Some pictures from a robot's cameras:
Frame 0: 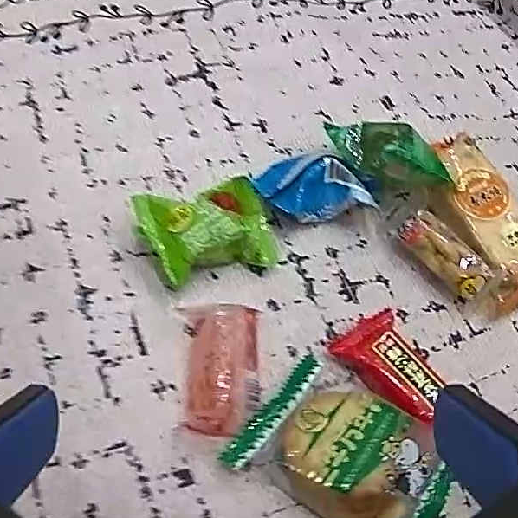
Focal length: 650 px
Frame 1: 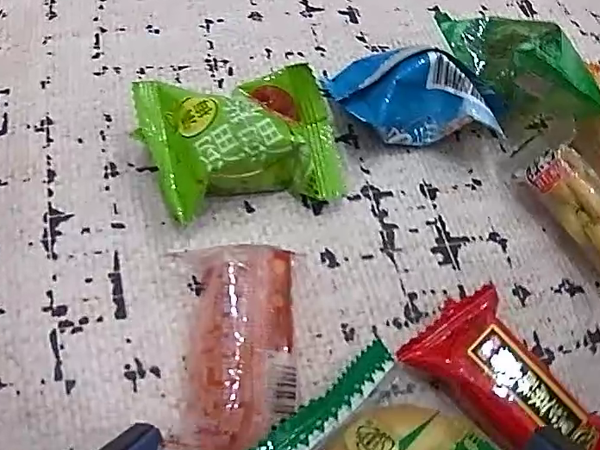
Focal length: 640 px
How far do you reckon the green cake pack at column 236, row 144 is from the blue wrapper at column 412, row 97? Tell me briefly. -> Approximately 0.060 meters.
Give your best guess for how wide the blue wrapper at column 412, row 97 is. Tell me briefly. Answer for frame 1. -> 0.033 meters or so.
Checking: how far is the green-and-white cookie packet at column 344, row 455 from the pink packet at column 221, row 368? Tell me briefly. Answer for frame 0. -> Somewhere around 0.057 meters.
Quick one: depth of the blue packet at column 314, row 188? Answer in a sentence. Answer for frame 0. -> It's 0.298 meters away.
